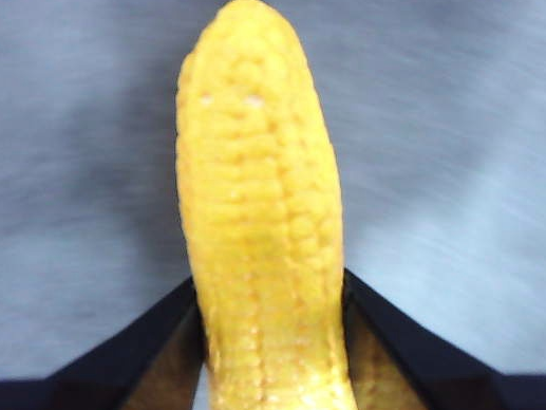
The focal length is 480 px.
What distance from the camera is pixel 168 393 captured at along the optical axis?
0.320ft

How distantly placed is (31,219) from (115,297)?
0.033m

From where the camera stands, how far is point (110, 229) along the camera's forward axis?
139 millimetres

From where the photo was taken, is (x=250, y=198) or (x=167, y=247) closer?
(x=250, y=198)

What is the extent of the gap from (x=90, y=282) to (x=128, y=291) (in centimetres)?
1.1

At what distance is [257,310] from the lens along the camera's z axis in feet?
0.359

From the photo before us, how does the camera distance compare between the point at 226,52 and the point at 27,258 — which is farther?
the point at 27,258

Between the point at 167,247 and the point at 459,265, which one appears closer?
the point at 167,247

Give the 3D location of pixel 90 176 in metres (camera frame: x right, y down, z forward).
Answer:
(-0.051, -0.008, 0.134)

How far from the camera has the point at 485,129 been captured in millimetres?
158

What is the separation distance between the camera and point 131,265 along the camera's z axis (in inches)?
5.66

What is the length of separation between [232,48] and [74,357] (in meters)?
0.077

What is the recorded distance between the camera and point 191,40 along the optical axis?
0.129 metres

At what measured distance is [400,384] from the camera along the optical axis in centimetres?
8.9

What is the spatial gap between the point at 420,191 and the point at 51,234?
11.5cm

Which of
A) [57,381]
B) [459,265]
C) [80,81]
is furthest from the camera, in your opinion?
[459,265]

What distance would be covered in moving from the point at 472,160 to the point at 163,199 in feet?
0.334

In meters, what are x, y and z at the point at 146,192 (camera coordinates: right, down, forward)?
(-0.037, -0.004, 0.139)

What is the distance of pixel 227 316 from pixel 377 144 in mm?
74

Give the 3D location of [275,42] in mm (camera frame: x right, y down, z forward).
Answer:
(0, -36, 104)

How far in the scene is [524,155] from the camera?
0.165 metres

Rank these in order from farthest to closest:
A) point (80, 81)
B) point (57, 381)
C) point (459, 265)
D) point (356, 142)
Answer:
point (459, 265), point (356, 142), point (80, 81), point (57, 381)

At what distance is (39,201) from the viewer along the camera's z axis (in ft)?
0.434
